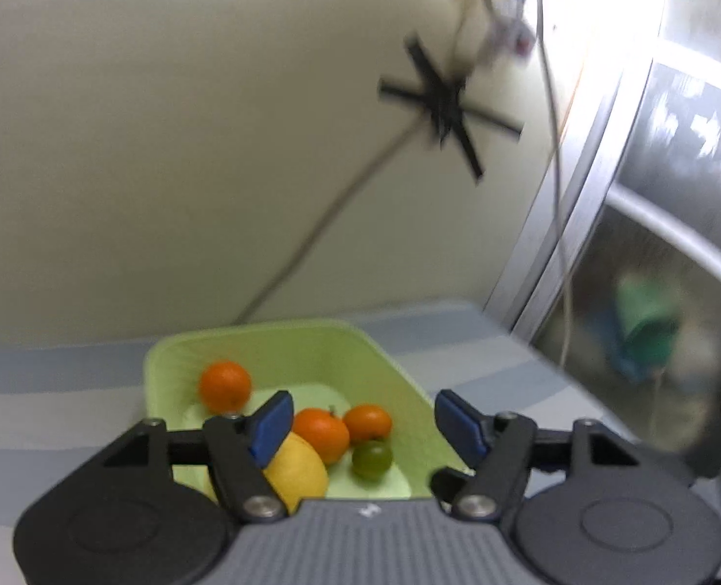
Prompt: Depth to point (458,32), please. Measure in cm.
Response: 29.8

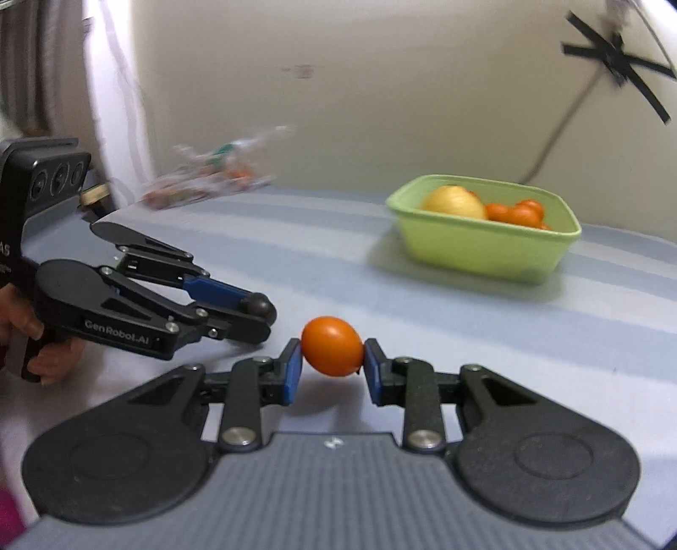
Prompt: Depth to point (184,301), please. Measure in cm.
Response: 27.1

